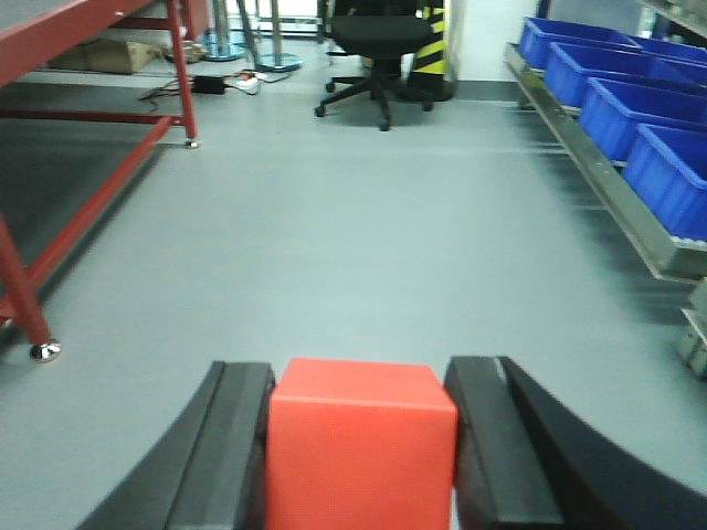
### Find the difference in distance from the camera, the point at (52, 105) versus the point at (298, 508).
around 2.88 metres

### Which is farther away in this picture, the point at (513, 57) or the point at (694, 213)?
the point at (513, 57)

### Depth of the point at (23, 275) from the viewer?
around 1.35 metres

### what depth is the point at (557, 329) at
around 1.58 metres

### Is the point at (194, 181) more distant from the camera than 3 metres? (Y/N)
N

